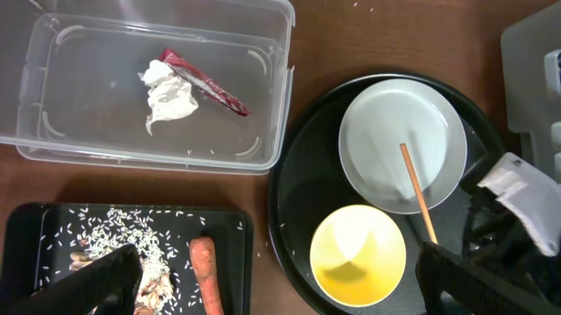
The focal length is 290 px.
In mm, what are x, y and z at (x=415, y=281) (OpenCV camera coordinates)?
(186, 172, 393)

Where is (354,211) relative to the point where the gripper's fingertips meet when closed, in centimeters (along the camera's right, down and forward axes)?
(9.2, 3.3, 25.8)

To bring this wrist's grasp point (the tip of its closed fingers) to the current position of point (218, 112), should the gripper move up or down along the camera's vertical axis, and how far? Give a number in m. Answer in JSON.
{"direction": "up", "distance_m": 0.095}

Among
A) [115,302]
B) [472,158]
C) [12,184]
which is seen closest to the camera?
[115,302]

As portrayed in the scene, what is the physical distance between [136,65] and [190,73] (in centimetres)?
8.7

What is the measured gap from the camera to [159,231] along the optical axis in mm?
359

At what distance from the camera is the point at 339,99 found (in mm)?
403

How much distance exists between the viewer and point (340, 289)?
357 mm

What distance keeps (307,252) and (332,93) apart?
21.8cm

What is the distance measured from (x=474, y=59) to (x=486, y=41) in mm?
40

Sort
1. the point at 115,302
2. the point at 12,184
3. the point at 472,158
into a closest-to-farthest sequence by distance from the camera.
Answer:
the point at 115,302 < the point at 12,184 < the point at 472,158

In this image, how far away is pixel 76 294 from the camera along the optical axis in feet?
0.219

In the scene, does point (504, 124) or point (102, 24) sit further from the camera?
point (504, 124)

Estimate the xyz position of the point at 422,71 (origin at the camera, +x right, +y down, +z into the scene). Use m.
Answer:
(0.214, -0.132, 0.430)

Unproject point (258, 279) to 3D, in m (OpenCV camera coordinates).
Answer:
(-0.030, 0.159, 0.371)

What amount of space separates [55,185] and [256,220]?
25.6 centimetres

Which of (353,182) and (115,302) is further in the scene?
(353,182)

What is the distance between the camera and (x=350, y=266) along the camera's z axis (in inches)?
14.99

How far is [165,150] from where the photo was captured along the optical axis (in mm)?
370

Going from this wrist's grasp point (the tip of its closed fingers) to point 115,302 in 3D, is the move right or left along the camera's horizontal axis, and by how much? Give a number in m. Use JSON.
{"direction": "left", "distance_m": 0.048}

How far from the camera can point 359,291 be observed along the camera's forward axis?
0.356m

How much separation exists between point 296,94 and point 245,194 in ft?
0.516

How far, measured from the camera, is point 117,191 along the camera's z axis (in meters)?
0.361

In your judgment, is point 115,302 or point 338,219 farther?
point 338,219

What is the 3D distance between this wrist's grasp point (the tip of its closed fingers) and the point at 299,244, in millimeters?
298

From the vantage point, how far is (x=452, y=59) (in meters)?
0.439

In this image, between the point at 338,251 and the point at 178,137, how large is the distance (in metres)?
0.261
